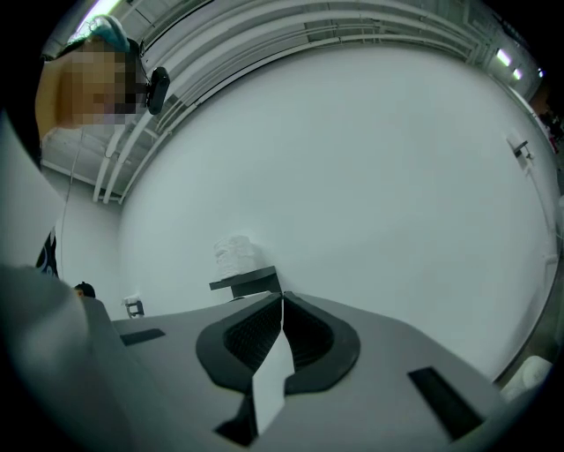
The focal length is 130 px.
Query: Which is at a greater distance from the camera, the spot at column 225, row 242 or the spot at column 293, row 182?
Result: spot at column 293, row 182
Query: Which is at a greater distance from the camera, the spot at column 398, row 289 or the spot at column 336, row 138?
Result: spot at column 336, row 138
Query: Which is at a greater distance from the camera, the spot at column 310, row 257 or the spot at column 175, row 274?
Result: spot at column 175, row 274
